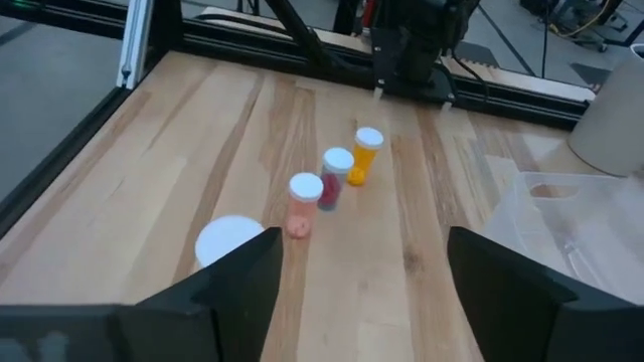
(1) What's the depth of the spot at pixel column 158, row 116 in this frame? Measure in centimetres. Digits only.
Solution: 36.7
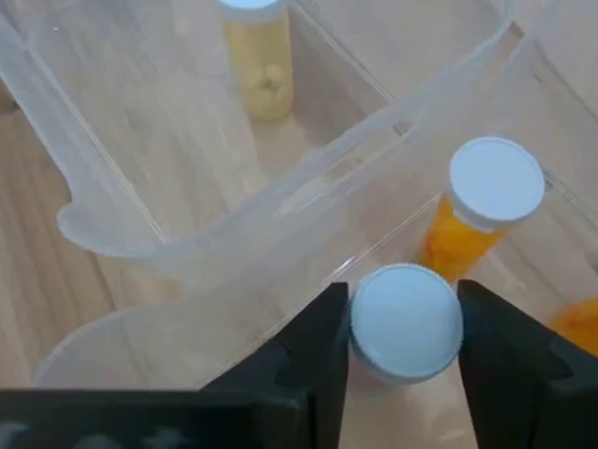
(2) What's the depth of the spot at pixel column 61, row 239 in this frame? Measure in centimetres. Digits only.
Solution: 19.1
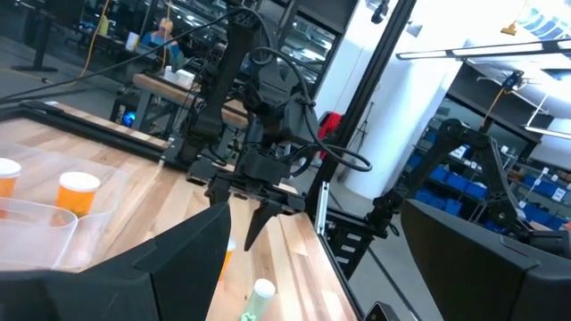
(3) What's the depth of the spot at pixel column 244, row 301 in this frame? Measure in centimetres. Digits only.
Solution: 41.4
